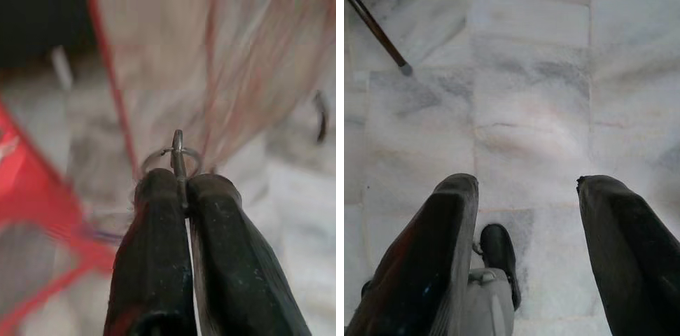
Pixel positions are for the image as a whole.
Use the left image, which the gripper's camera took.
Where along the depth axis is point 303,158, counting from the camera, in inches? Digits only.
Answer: 35.6
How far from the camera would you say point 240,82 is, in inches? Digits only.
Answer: 18.1
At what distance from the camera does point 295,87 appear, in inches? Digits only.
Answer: 24.2
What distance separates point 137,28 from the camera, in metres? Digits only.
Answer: 0.275
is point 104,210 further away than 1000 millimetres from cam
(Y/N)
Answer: N
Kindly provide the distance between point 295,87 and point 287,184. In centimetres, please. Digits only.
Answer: 33.9
